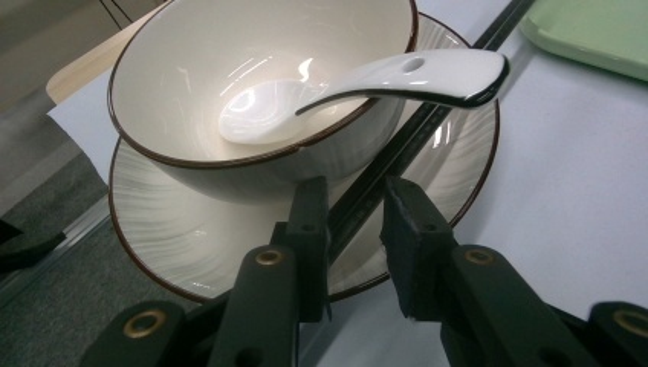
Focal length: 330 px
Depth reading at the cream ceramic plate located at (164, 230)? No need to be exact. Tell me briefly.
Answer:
That's 0.15 metres.
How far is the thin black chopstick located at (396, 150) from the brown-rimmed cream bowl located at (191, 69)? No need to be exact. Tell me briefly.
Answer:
Somewhere around 0.10 metres.
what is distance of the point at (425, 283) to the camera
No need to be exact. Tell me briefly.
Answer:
It's 0.07 metres away.
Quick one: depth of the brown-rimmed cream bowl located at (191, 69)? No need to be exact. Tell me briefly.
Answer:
Its depth is about 0.15 metres.
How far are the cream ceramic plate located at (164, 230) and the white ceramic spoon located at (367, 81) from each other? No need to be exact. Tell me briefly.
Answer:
About 0.11 metres.
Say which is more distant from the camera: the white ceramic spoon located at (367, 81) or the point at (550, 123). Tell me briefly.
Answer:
The point at (550, 123), I'd say.
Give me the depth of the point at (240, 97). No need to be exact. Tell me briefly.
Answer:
0.16 metres from the camera.
